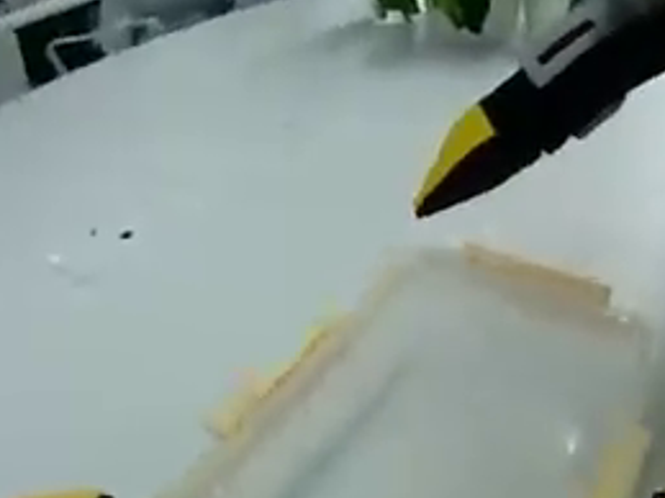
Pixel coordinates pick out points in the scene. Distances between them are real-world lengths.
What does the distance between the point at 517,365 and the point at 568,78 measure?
0.464 ft

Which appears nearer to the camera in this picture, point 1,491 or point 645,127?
point 1,491

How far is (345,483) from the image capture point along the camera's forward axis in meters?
0.21

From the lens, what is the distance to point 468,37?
0.76 meters

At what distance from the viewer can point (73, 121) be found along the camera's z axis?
25.29 inches

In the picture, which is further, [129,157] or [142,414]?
[129,157]

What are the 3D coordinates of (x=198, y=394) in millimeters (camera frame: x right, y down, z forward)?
(-68, 72, 260)

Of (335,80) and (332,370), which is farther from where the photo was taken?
(335,80)

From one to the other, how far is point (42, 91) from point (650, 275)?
3.065ft

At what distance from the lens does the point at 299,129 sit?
52.1cm

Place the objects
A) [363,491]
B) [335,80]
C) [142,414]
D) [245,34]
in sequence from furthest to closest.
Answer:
[245,34]
[335,80]
[142,414]
[363,491]

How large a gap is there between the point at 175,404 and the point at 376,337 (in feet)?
0.36

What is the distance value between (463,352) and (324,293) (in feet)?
0.29

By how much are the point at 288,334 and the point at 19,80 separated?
8.786 feet

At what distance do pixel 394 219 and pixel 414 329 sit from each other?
110 mm

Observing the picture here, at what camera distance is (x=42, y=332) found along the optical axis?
1.015 feet

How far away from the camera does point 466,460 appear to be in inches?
8.40

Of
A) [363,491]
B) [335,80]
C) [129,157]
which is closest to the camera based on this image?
[363,491]

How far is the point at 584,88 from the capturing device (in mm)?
182

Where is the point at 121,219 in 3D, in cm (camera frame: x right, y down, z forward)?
(-16.9, -2.3, 41.4)

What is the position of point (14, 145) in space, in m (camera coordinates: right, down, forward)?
(-0.420, -0.131, 0.615)

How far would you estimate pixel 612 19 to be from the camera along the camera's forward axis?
0.558 ft

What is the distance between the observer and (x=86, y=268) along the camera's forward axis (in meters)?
0.36
